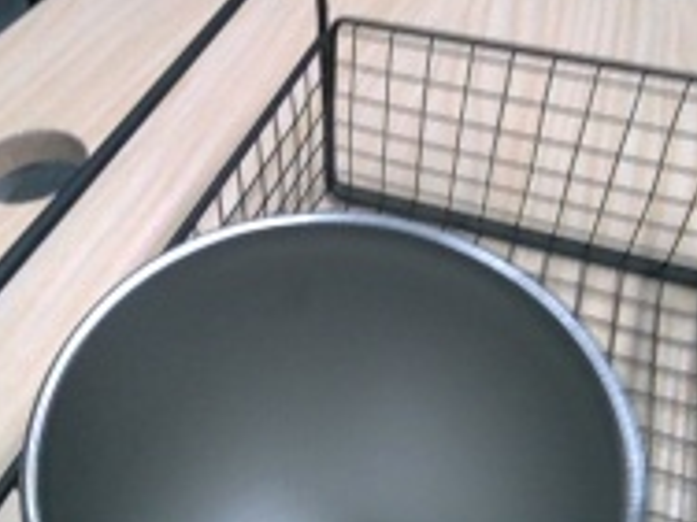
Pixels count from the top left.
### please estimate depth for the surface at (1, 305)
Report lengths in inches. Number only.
11.1

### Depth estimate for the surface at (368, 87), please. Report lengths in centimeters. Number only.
37.8

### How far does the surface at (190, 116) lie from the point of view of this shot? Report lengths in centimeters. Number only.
36.0

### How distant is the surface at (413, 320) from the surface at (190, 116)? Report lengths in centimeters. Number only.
23.5

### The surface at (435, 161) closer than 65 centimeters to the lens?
Yep

